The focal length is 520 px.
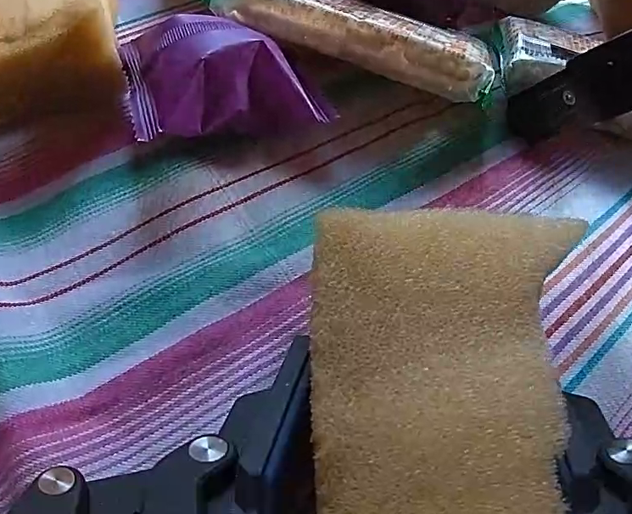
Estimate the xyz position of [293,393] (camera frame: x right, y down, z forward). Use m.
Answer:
(-0.005, 0.026, 0.099)

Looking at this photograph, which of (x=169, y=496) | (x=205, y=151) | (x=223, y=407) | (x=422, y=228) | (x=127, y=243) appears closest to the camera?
(x=169, y=496)

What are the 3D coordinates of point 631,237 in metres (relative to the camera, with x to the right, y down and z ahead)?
(0.110, -0.005, 0.159)

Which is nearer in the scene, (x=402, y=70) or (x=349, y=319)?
(x=349, y=319)

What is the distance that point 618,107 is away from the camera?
0.419 feet

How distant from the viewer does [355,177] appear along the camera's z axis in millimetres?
163

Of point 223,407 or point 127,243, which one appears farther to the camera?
point 127,243

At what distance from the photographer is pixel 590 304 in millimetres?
144

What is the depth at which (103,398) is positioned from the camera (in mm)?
118

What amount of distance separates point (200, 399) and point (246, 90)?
9.0 cm

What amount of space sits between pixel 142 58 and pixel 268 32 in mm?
44

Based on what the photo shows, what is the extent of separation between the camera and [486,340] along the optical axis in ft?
0.28

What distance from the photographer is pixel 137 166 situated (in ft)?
0.52

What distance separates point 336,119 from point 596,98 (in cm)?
8.7

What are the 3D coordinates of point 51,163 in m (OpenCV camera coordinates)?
(-0.088, -0.028, 0.155)

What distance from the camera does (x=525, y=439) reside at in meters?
0.07

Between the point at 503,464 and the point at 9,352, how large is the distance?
115 mm

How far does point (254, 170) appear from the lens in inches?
6.37

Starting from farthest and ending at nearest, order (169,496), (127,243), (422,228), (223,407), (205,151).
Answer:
1. (205,151)
2. (127,243)
3. (223,407)
4. (422,228)
5. (169,496)

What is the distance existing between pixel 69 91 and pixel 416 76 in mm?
117

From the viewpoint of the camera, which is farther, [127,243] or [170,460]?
[127,243]

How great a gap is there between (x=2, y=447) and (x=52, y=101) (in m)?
0.11

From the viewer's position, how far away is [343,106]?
0.18m
